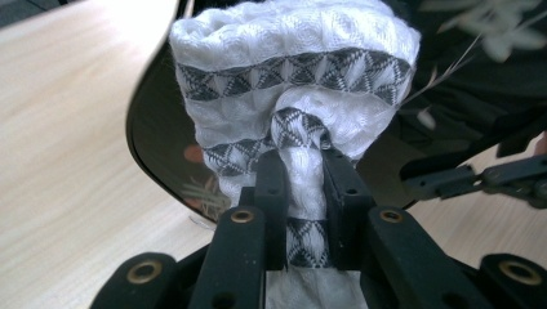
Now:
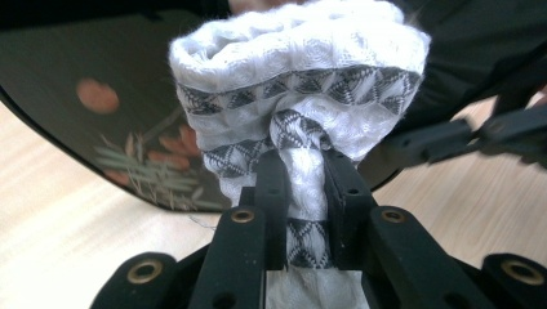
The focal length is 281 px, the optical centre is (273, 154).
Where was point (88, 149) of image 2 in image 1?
[178, 185]
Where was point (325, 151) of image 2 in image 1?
moved
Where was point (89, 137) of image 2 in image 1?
[182, 177]
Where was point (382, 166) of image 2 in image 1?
[402, 197]
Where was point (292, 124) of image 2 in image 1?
moved
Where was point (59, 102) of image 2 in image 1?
[170, 157]
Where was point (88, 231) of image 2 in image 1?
[162, 242]
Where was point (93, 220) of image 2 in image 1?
[165, 234]
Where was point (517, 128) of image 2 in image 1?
[507, 177]
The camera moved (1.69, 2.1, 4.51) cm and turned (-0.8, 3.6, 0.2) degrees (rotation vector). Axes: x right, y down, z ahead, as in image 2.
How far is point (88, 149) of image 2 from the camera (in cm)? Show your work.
Match in image 1: (178, 185)
Lens distortion: small
Without the rotation = (178, 185) rotated by (0.8, -3.6, -0.2) degrees = (158, 182)
Disparity in x = 158 - 88 = 70 px
Pixels from centre = 158 - 273 = -115 px
Depth = (focal length * move right - pixels from centre * move ahead) / disparity = (281 * 1.69 - (-115) * 4.51) / 70 = (474.89 - (-518.65)) / 70 = 993.54 / 70 = 14.2 cm
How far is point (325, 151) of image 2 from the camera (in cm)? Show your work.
Match in image 1: it moved, so can't triangulate
Estimated depth: about 9.0 cm
